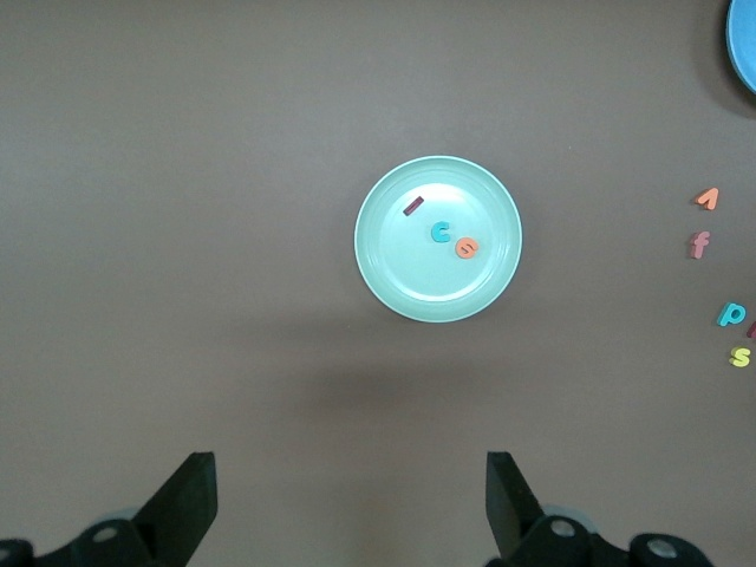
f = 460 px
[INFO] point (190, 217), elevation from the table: 0.0 centimeters.
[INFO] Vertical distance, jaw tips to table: 41.4 centimeters.
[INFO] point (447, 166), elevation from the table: 1.5 centimeters.
